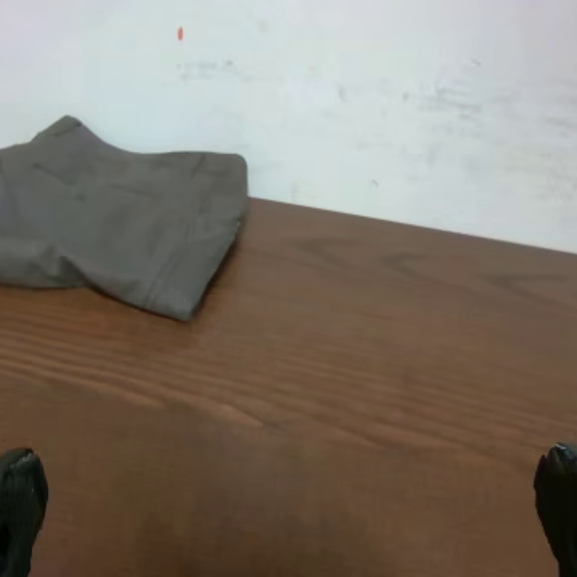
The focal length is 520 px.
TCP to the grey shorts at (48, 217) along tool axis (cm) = 37
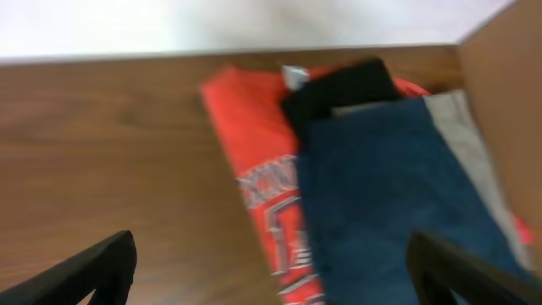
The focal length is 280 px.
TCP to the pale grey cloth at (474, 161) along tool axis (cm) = 28
